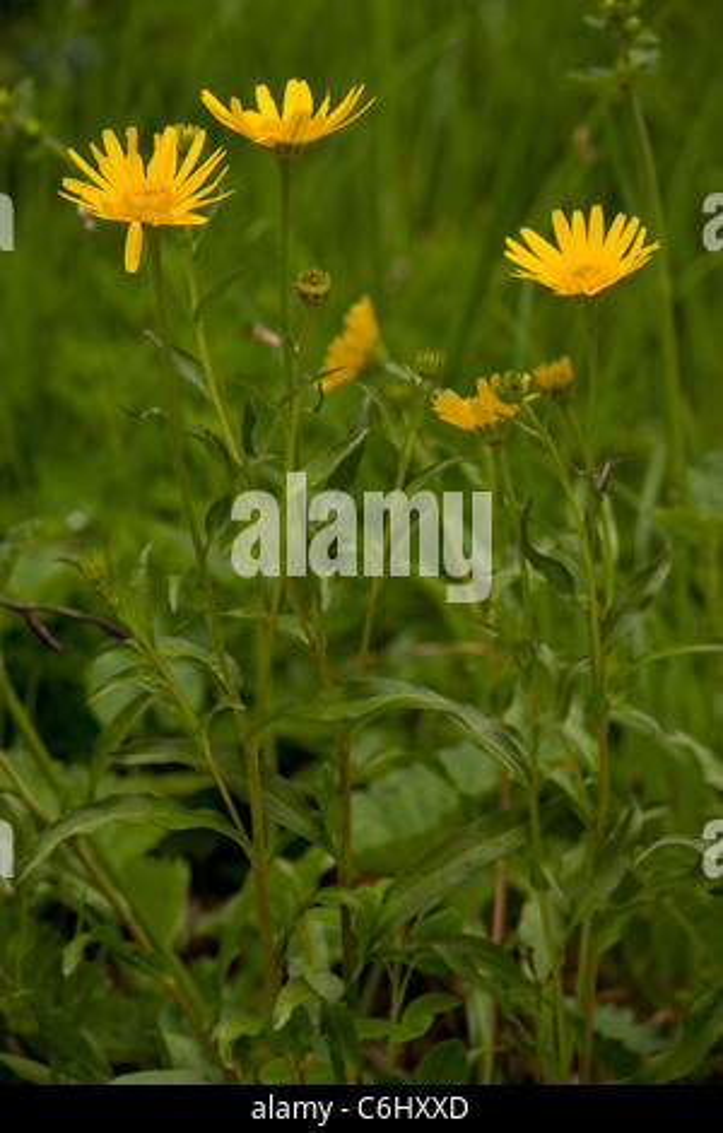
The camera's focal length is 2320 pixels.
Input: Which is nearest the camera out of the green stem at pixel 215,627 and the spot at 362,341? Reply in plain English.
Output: Checking the green stem at pixel 215,627 against the spot at 362,341, the one with less depth is the green stem at pixel 215,627.
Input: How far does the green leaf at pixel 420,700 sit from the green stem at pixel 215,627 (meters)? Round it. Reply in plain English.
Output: The segment joining the green stem at pixel 215,627 and the green leaf at pixel 420,700 has a length of 0.06m.
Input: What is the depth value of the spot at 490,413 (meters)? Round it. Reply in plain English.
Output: From the lens, the spot at 490,413 is about 0.68m away.
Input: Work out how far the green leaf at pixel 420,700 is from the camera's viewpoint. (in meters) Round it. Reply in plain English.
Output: The z-distance from the camera to the green leaf at pixel 420,700 is 0.68m.
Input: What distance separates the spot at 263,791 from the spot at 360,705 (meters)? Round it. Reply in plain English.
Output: Between the spot at 263,791 and the spot at 360,705, the distance is 0.06m.
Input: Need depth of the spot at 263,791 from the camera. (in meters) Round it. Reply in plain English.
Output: The camera sees the spot at 263,791 at a depth of 0.71m.
